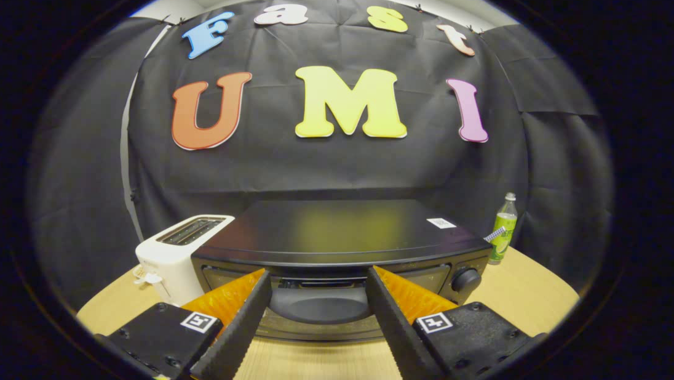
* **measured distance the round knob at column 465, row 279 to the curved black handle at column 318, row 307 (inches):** 5.9
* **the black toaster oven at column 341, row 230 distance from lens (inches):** 8.8
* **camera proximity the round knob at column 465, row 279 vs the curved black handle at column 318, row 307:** curved black handle
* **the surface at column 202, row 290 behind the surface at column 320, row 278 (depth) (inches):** 1.8
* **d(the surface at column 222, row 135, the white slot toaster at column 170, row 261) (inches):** 18.5
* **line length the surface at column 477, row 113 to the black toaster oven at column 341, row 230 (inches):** 30.0
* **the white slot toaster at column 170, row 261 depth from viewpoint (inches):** 6.5
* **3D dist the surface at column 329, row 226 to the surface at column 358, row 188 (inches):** 12.7
